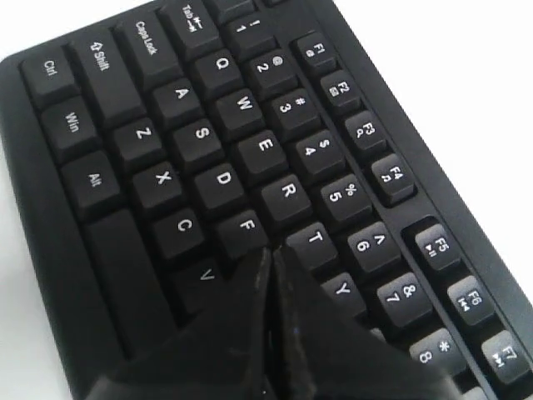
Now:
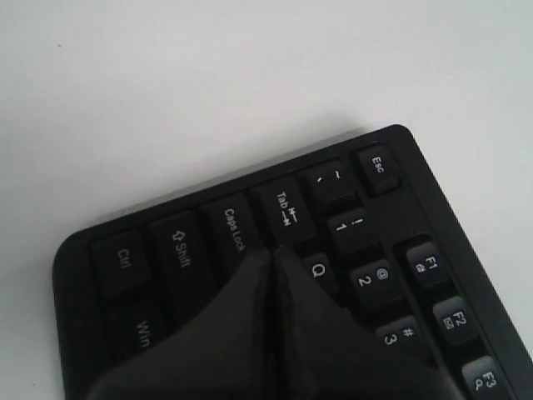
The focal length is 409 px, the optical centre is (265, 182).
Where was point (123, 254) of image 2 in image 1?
[49, 65]
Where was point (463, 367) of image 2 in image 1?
[346, 121]
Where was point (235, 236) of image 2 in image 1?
[146, 42]
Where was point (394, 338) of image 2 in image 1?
[288, 106]
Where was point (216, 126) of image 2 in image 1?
out of view
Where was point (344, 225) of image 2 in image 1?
[243, 26]
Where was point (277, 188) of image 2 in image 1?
[183, 4]
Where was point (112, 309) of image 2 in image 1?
[44, 108]
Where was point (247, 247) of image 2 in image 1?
[160, 50]
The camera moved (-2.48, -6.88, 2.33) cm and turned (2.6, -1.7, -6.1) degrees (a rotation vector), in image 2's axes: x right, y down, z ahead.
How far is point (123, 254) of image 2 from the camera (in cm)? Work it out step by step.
Match in image 1: (49, 65)
Lens distortion: small
With the camera's turn undone = (49, 65) rotated by (-2.6, 1.7, 6.1) degrees = (79, 65)
Disparity in y = 65 - 254 = -189 px
Pixels from centre = 65 - 182 = -117 px
Depth = (focal length * move down - pixels from centre * move ahead) / disparity = (409 * (-6.88) - (-117) * 2.33) / (-189) = (-2813.92 - (-272.61)) / (-189) = -2541.31 / (-189) = 13.4 cm
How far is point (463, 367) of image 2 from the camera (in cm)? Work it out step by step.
Match in image 1: (346, 121)
Lens distortion: small
With the camera's turn undone = (346, 121) rotated by (-2.6, 1.7, 6.1) degrees = (363, 149)
Disparity in y = 149 - 367 = -218 px
Pixels from centre = 149 - 182 = -33 px
Depth = (focal length * move down - pixels from centre * move ahead) / disparity = (409 * (-6.88) - (-33) * 2.33) / (-218) = (-2813.92 - (-76.89)) / (-218) = -2737.03 / (-218) = 12.6 cm
